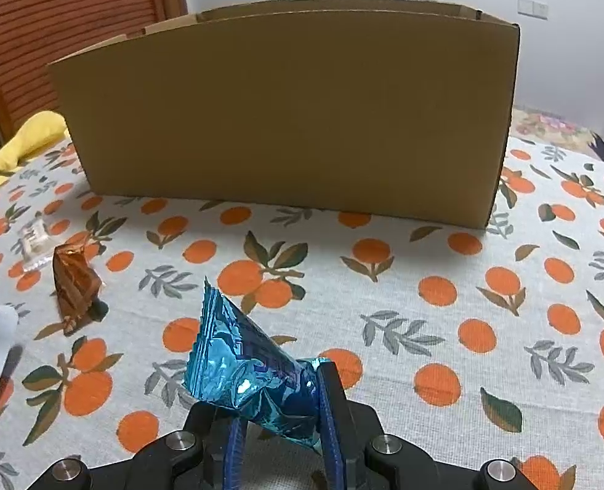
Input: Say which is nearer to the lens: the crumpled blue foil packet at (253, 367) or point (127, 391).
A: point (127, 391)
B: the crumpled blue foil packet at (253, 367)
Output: B
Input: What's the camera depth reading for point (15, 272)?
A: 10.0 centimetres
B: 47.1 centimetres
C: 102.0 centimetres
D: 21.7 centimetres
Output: D
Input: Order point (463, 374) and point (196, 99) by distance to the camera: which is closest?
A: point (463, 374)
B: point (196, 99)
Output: A
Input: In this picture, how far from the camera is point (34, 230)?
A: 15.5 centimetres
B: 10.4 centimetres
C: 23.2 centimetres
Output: C
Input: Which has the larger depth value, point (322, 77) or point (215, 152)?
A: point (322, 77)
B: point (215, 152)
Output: B
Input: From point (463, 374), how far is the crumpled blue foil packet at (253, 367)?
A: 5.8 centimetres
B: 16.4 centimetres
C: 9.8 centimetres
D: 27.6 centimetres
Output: C
